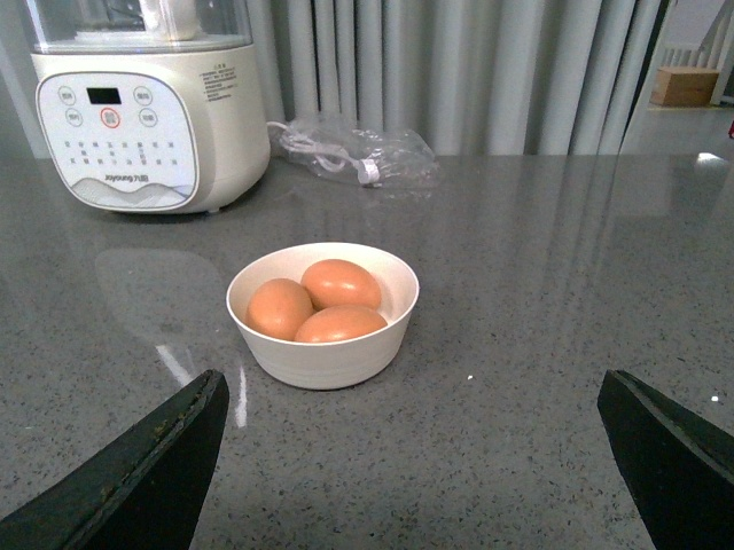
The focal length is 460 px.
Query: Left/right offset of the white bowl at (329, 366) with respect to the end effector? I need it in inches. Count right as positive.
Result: -1.2
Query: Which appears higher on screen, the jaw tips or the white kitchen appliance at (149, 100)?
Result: the white kitchen appliance at (149, 100)
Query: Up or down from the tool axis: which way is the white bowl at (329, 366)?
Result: down
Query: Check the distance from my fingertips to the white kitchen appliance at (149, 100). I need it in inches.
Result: 16.2
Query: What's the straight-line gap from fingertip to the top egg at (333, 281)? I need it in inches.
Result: 8.1
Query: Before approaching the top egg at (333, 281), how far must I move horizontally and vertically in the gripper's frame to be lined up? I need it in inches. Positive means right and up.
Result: -1.3, -3.2
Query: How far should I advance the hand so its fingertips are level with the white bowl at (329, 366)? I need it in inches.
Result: 4.6
